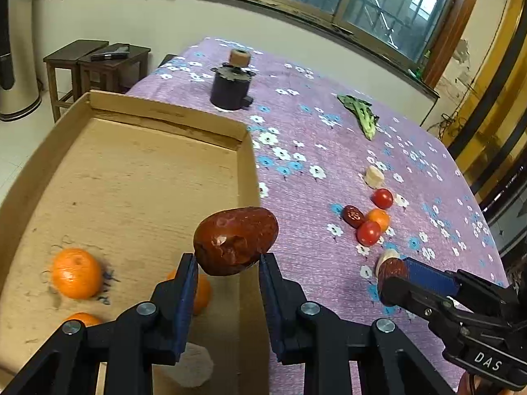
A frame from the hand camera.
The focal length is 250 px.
### i wonder if the red date at pixel column 236, row 240 is wider than 2 in
no

### Let me know the depth of the red date at pixel column 236, row 240. Give it in inches. Answer in a sentence.
The depth is 4.3 in.

